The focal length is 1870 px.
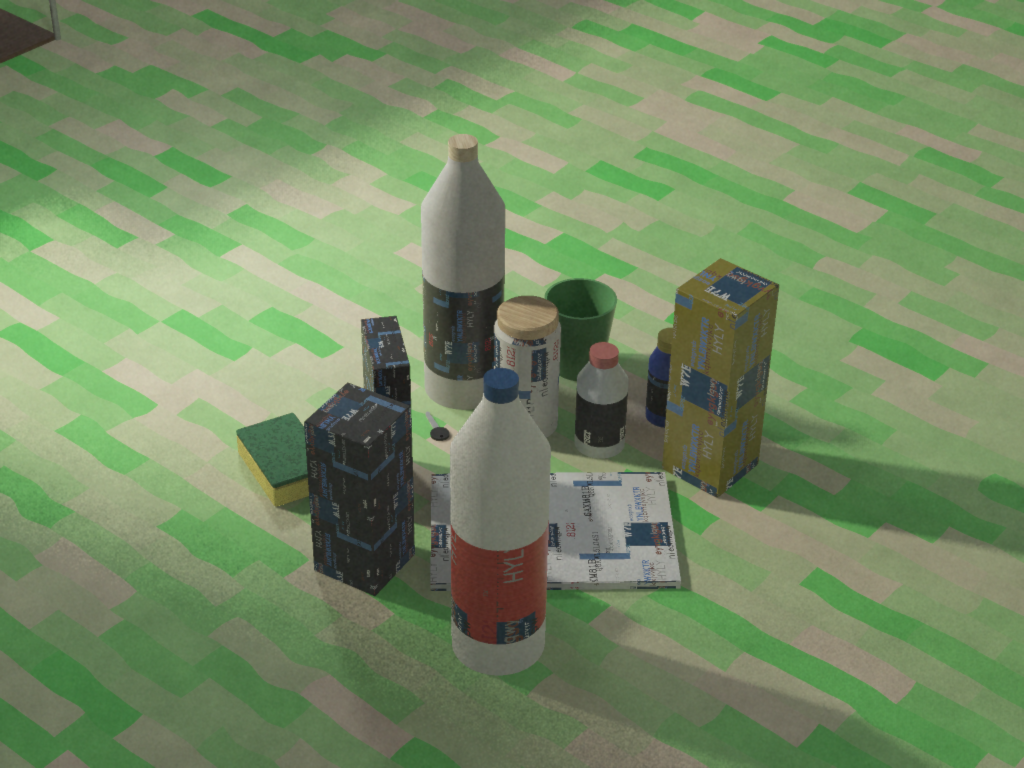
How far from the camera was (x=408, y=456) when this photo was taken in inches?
70.02

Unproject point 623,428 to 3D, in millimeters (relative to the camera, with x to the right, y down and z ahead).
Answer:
(118, 47, 1980)

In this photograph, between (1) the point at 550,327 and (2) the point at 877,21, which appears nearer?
(1) the point at 550,327

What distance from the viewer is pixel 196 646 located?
69.17 inches

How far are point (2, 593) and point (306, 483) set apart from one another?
0.318 m

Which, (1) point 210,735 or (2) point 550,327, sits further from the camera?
(2) point 550,327

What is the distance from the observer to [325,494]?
1.769 meters

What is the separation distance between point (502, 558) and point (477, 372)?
415 millimetres

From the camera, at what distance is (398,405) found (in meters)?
1.749

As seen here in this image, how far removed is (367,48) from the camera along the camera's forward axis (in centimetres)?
273.5

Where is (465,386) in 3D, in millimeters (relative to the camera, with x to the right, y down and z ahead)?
(-51, 3, 2032)

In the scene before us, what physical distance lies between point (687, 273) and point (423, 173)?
15.81 inches

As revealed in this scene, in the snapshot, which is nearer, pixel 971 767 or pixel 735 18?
pixel 971 767

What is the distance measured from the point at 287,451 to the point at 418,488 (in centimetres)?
14.1

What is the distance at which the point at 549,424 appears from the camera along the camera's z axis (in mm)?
1997

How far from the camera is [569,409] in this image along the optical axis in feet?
6.738

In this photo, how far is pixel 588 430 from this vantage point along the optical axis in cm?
196.8

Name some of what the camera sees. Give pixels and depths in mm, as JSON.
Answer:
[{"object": "box", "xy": [719, 375], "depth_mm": 1850}, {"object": "jar", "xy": [531, 354], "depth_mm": 1928}]
